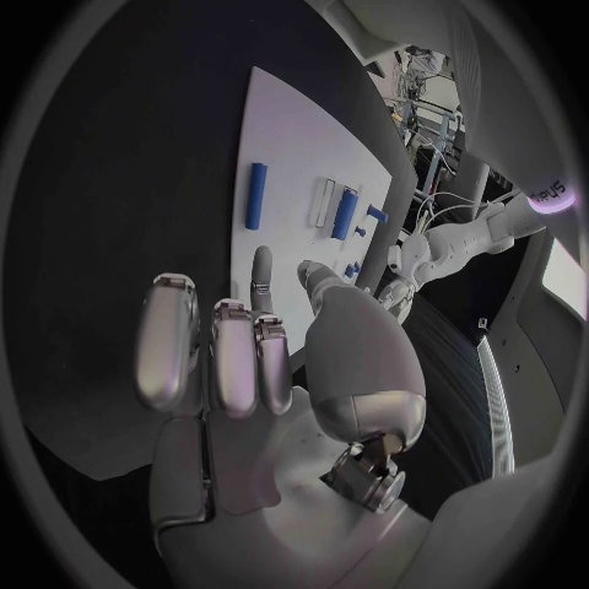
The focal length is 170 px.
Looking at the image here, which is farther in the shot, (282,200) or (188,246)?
(282,200)

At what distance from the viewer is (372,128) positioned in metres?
0.214

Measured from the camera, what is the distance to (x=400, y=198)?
45.3cm

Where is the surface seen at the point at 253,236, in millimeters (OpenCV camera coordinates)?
(-40, -50, 173)

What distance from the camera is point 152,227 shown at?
104mm

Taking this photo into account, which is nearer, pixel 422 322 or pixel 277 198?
pixel 277 198

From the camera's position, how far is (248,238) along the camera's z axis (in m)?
0.170

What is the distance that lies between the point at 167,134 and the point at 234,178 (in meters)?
0.067

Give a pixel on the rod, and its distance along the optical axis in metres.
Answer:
(257, 193), 0.137 metres

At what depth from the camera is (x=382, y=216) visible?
288 millimetres

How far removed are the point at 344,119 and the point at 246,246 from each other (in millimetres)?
195

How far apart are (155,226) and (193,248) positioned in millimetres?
40

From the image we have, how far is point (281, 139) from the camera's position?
0.138m

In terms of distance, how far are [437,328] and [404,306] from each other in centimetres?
216.8

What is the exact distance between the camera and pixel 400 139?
0.288 metres

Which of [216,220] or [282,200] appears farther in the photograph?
[282,200]

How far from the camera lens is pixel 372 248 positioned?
0.458 m

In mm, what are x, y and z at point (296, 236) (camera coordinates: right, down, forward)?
(9, -63, 219)
